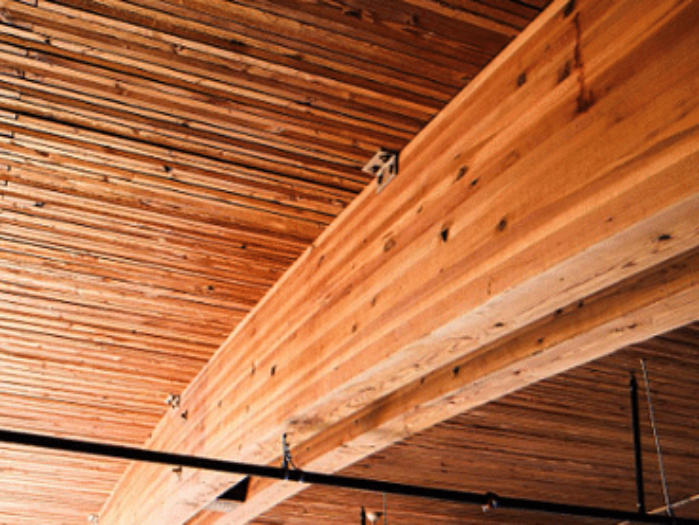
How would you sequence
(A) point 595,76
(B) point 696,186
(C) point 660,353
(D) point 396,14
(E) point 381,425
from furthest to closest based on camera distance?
(C) point 660,353 → (E) point 381,425 → (D) point 396,14 → (A) point 595,76 → (B) point 696,186

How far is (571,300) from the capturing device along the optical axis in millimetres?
3131

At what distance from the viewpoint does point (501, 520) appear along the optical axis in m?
8.62

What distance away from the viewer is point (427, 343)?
11.7 ft

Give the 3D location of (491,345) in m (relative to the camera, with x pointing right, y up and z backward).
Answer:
(0.65, -0.38, -3.96)

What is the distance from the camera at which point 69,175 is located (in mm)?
4577

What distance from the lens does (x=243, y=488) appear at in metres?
6.09

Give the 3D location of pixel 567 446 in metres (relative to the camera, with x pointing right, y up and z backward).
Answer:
(1.80, -1.52, -7.04)

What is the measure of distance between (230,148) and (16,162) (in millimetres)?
1099

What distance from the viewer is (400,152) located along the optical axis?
432cm

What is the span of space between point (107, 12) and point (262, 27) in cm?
63

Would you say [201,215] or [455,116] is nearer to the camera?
[455,116]

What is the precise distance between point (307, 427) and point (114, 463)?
3.92 m

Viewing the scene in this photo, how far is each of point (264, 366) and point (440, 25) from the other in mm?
2392

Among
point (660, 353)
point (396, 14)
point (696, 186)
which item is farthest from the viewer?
point (660, 353)

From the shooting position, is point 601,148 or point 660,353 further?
point 660,353

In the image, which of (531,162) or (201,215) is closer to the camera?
(531,162)

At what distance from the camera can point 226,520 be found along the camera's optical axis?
6338 mm

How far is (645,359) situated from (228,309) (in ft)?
9.19

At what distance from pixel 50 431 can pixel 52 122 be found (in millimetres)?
3874

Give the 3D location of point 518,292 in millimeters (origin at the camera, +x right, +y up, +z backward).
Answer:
(605, -109, -3094)

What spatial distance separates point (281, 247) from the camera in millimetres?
5151

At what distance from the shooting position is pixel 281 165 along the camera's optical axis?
4.50 meters
